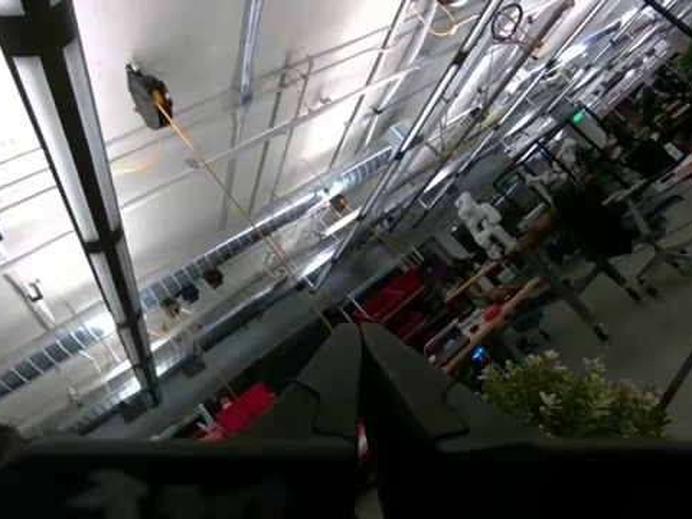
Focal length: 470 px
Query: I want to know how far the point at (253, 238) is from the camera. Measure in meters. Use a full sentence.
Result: In camera coordinates, the point at (253, 238) has a depth of 4.662 m.
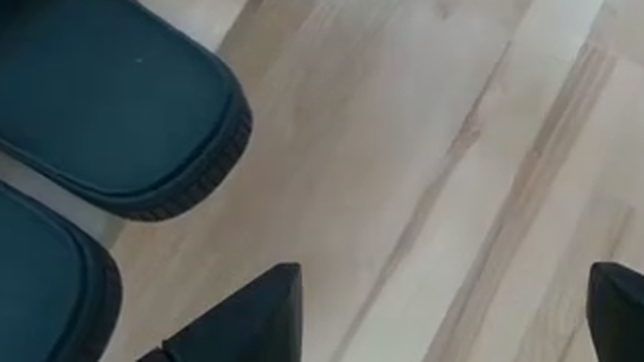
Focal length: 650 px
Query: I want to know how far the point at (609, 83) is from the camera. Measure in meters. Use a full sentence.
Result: In camera coordinates, the point at (609, 83) has a depth of 0.427 m.
